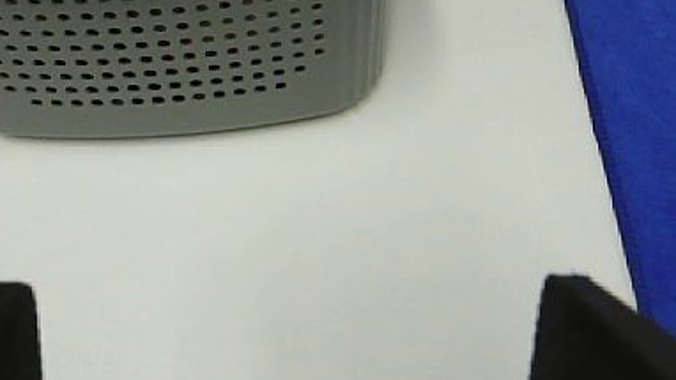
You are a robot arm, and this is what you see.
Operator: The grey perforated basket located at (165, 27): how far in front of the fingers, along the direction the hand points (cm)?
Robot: Around 28cm
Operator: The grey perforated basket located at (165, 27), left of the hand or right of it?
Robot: Left
